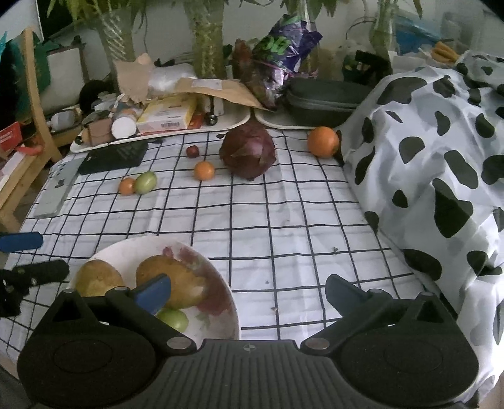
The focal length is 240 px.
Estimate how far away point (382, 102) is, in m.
0.294
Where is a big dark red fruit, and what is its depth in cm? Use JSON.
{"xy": [247, 151], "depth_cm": 29.1}
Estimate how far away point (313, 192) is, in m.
0.318
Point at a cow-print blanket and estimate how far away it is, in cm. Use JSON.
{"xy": [435, 151], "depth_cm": 25.6}
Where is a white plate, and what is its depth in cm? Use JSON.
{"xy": [126, 249], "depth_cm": 23.8}
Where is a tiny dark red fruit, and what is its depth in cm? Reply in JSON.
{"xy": [192, 151], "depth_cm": 37.0}
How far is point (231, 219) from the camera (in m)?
0.293
